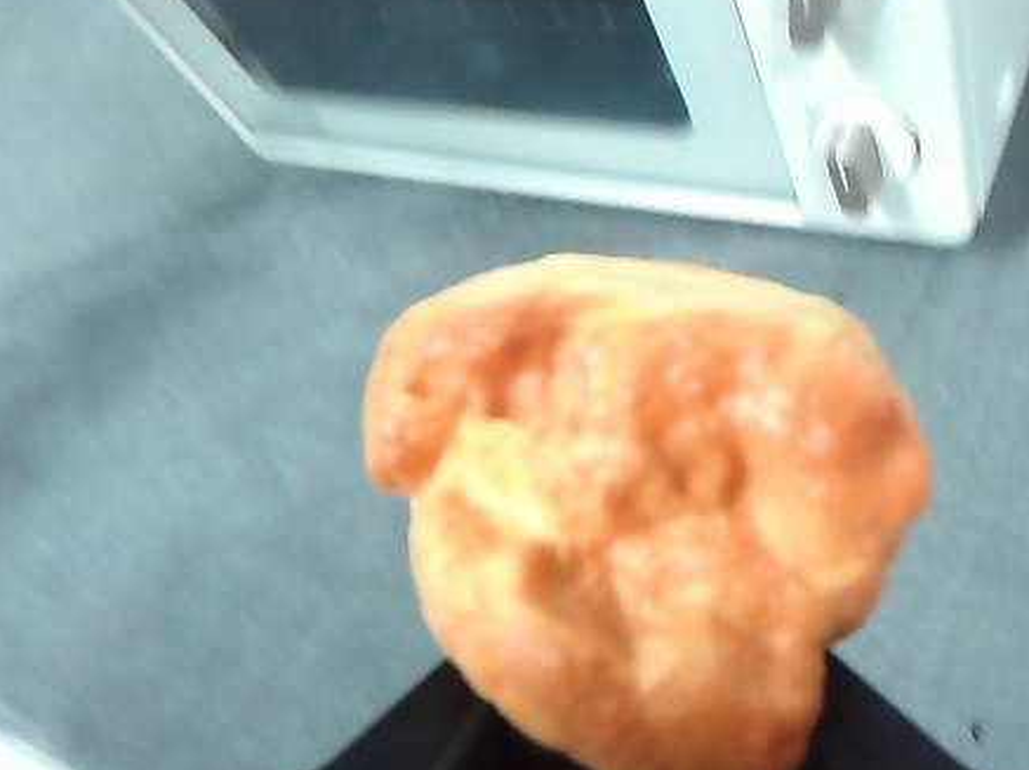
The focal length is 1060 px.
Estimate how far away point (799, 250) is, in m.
0.438
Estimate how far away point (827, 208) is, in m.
0.395
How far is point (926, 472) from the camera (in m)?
0.089
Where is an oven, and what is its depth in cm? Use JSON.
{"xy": [571, 52], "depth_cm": 38.6}
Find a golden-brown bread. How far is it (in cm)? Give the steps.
Position in the image: (653, 514)
Opposite edges: (370, 379), (863, 614)
Size in the image = √((863 - 370)² + (614 - 379)²) = 546 px
Real size ≈ 4.6 cm
Distance from the camera = focal length · real size / size in the image = 1060 · 4.6 / 546 = 8.9 cm
